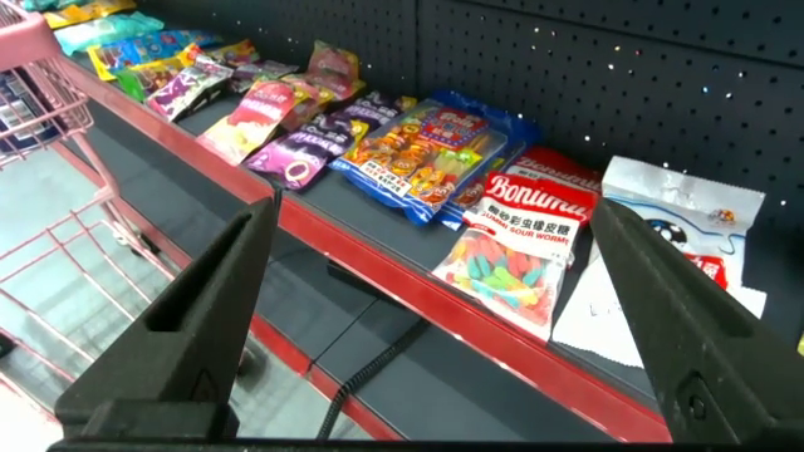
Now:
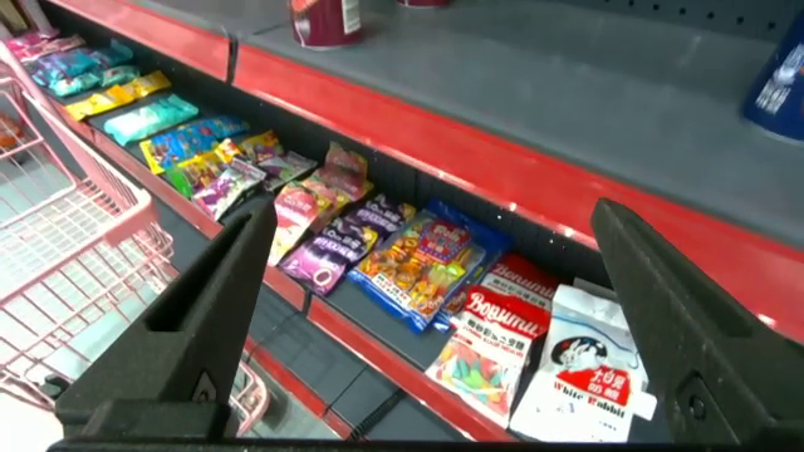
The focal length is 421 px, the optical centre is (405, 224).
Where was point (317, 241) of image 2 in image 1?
[292, 136]
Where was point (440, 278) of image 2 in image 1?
[449, 164]
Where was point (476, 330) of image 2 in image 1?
[500, 218]
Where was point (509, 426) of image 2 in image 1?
[551, 338]
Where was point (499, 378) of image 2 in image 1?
[535, 275]
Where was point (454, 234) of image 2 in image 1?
[466, 120]
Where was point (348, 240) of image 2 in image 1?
[332, 135]
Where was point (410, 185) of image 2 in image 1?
[410, 78]
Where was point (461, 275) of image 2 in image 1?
[476, 162]
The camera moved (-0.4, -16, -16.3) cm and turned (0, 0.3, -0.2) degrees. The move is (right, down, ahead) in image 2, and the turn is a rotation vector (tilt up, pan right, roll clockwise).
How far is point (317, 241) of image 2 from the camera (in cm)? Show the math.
In image 1: (292, 136)
Lens distortion: small
With the camera's turn undone = (292, 136) rotated by (0, -0.3, 0.2) degrees = (290, 135)
Parallax in y = 135 - 241 = -106 px
Pixels from centre = 135 - 224 = -89 px
Depth = (focal length × move down - pixels from centre × move ahead) / parallax = (421 × (-16) - (-89) × (-16.3)) / (-106) = (-6736 - 1450.7) / (-106) = -8186.7 / (-106) = 77.2 cm
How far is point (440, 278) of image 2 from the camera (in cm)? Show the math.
In image 1: (449, 164)
Lens distortion: small
With the camera's turn undone = (449, 164) rotated by (0, -0.3, 0.2) degrees = (447, 164)
Parallax in y = 164 - 278 = -114 px
Pixels from centre = 164 - 224 = -60 px
Depth = (focal length × move down - pixels from centre × move ahead) / parallax = (421 × (-16) - (-60) × (-16.3)) / (-114) = (-6736 - 978) / (-114) = -7714 / (-114) = 67.7 cm
